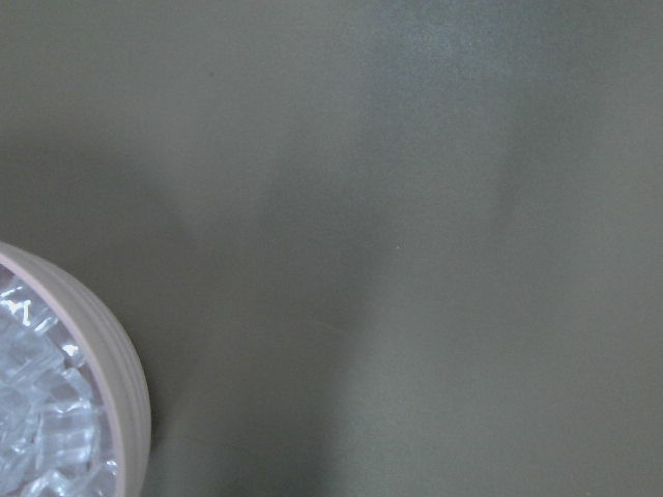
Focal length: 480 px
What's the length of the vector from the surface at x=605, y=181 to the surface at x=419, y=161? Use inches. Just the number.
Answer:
4.1
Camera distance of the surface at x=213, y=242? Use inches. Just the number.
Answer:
11.0
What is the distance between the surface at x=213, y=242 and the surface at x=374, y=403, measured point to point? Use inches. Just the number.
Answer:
5.2
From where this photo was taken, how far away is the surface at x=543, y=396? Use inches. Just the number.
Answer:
10.6
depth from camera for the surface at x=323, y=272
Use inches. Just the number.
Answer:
10.9
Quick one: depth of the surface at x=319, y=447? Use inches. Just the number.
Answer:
10.9
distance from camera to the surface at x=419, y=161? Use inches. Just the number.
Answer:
10.7
